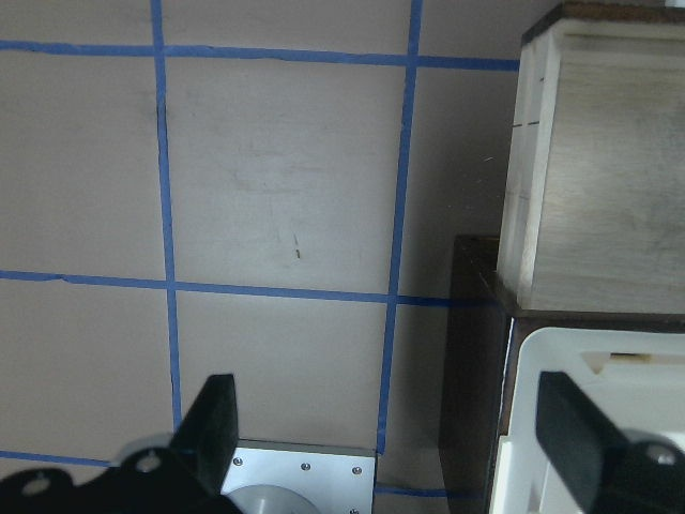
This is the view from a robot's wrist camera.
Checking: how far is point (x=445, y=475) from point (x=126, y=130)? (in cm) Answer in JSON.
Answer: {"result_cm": 47.6}
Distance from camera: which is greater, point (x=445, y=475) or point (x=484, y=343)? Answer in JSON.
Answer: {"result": "point (x=445, y=475)"}
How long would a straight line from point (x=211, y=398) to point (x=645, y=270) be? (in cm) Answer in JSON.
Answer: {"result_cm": 36.0}
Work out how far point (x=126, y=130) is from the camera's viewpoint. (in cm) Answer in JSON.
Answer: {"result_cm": 49.4}
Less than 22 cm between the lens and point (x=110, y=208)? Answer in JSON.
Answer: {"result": false}
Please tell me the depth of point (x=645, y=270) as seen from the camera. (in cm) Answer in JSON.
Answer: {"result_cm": 37.7}
